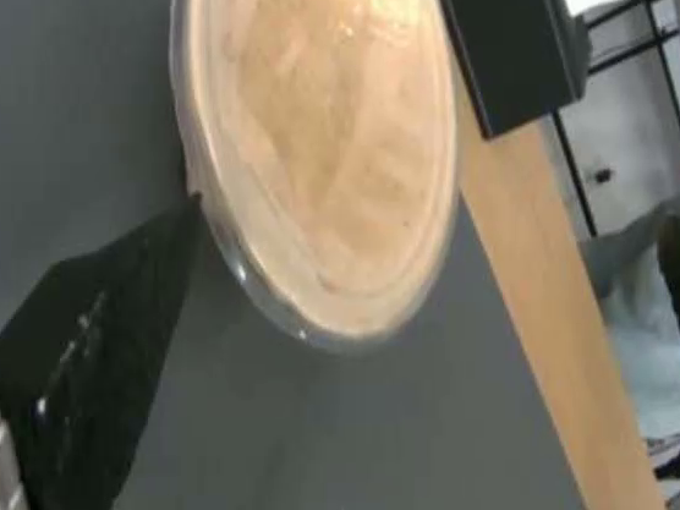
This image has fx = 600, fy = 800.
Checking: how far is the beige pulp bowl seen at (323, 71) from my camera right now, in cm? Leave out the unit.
29.3

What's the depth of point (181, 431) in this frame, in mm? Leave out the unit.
227

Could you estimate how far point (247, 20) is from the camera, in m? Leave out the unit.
0.248

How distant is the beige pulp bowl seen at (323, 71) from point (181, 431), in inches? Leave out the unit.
5.7

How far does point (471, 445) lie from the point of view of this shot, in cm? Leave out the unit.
40.1

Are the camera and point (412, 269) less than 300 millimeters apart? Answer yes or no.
Yes.

